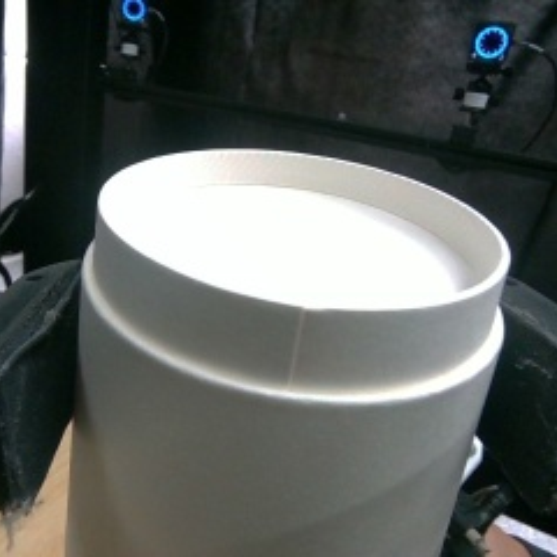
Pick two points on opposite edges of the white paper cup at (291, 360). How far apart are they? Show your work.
True span ≈ 5.8 cm
Endpoints: (80, 348), (490, 373)
Apparent span = √((490 − 80)² + (373 − 348)²) = 411 px
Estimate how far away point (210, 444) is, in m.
0.06
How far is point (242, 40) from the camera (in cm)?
126.1
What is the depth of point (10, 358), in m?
0.07
